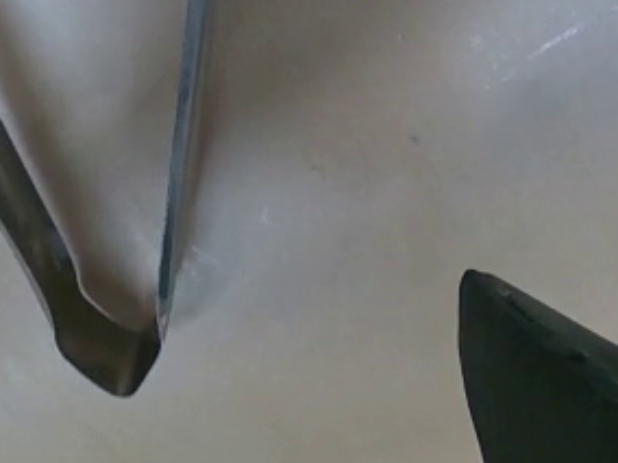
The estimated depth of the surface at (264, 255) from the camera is eight inches.
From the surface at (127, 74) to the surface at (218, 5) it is one inch.
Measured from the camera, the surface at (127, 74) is seven inches away.
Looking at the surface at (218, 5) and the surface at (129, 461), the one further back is the surface at (129, 461).
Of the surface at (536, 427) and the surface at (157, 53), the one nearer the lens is the surface at (536, 427).
